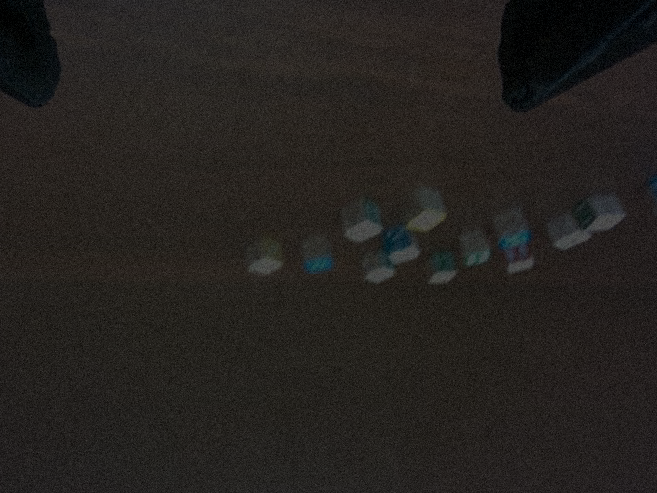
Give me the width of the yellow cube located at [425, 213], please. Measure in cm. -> ~4.3 cm
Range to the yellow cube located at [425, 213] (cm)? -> ~44.4 cm
